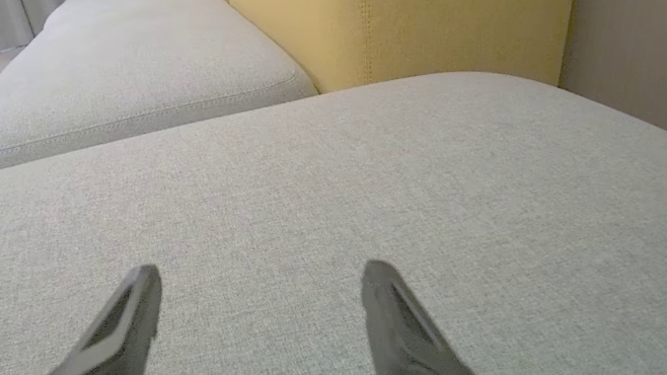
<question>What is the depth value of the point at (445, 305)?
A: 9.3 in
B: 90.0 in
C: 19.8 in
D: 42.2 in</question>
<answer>A</answer>
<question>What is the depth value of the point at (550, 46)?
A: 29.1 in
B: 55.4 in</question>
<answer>A</answer>
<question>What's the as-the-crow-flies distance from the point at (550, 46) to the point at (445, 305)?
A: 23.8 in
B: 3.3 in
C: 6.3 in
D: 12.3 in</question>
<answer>A</answer>
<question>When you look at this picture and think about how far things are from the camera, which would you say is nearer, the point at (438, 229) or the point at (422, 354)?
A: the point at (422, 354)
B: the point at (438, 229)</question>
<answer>A</answer>
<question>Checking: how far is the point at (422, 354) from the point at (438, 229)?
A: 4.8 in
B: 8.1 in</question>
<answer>B</answer>
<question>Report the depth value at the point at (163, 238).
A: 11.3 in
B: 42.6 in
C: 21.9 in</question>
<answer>A</answer>
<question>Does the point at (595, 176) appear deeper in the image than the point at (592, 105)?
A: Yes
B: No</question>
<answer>B</answer>
